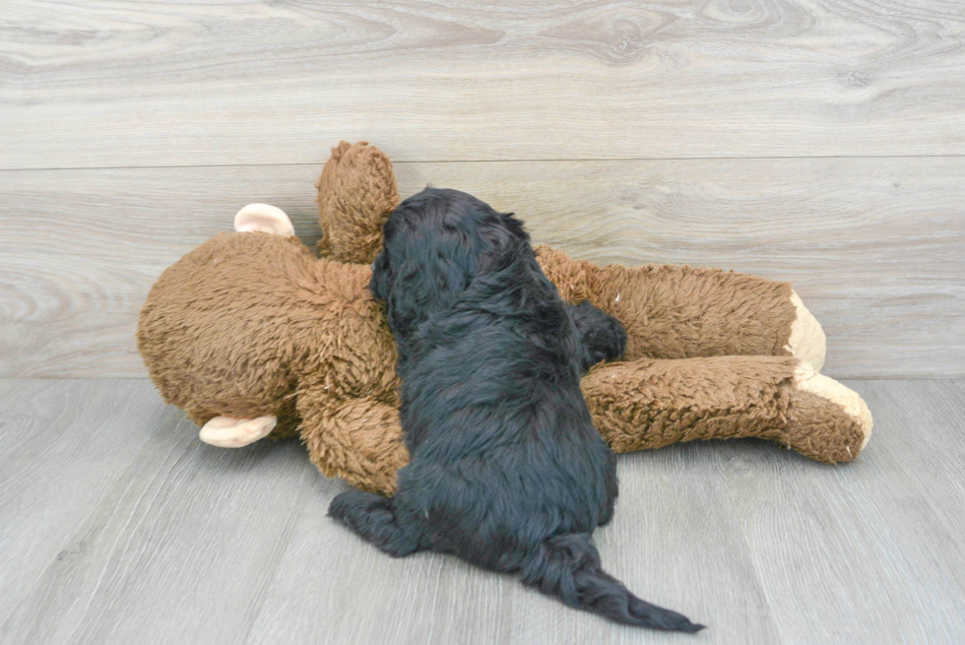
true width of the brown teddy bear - 235mm
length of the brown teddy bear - 519mm
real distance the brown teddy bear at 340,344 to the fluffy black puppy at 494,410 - 136mm
